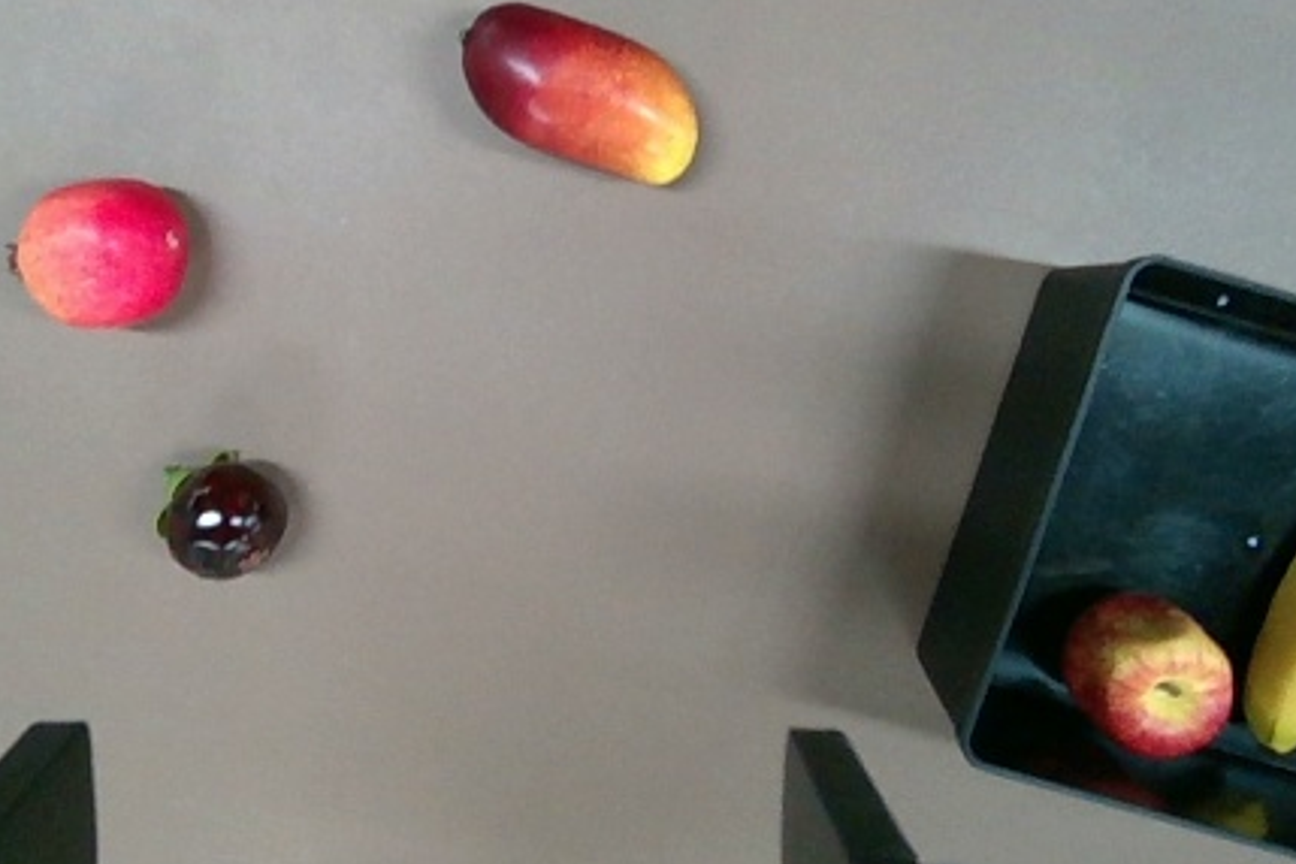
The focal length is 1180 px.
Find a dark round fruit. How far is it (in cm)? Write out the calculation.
Location: (225, 515)
Edge pixels: (161, 519), (285, 519)
Size in pixels = 285 - 161 = 124 px
Real size ≈ 6.1 cm
Distance from the camera = focal length · real size / size in pixels = 1180 · 6.1 / 124 = 58.0 cm
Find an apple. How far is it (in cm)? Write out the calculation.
Location: (1146, 672)
Edge pixels: (1097, 728), (1199, 626)
Size in pixels = √((1199 - 1097)² + (728 - 626)²) = 144 px
Real size ≈ 6.9 cm
Distance from the camera = focal length · real size / size in pixels = 1180 · 6.9 / 144 = 56.5 cm
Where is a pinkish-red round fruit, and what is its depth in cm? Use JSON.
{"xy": [104, 252], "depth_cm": 54.5}
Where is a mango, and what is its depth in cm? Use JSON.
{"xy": [581, 95], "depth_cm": 54.0}
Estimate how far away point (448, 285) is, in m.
0.610
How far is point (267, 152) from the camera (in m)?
0.605
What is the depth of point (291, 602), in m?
0.634
